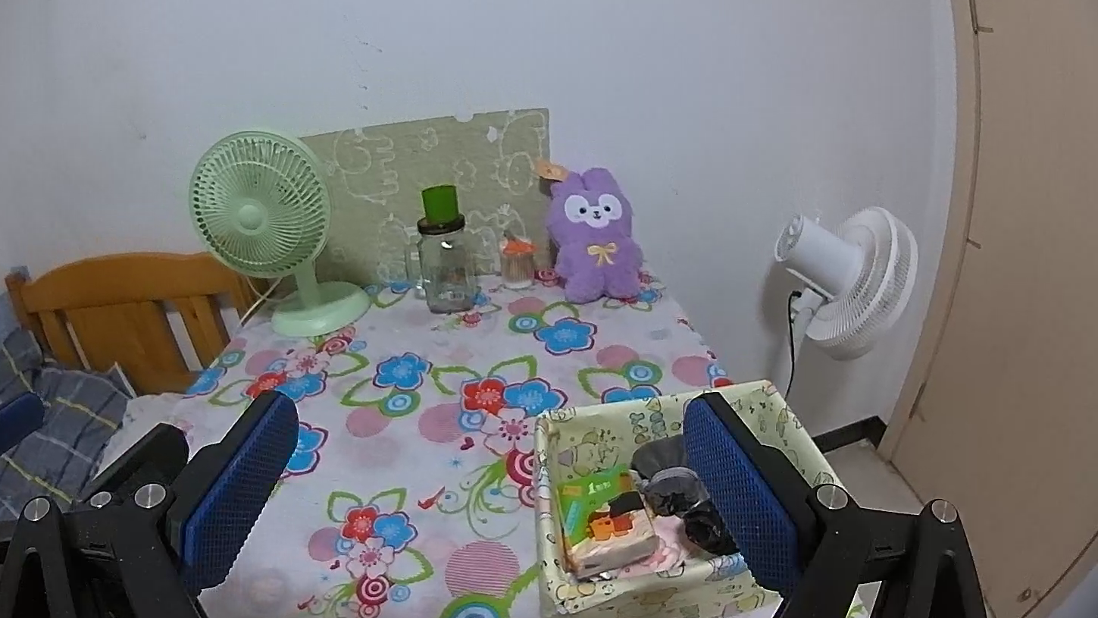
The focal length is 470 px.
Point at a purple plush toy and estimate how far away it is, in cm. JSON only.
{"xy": [600, 258], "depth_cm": 68.6}
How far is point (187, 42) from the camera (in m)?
0.677
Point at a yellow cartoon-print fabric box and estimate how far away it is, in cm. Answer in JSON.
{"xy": [676, 590], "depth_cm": 19.2}
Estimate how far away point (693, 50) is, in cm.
70.2
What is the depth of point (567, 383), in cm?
52.3
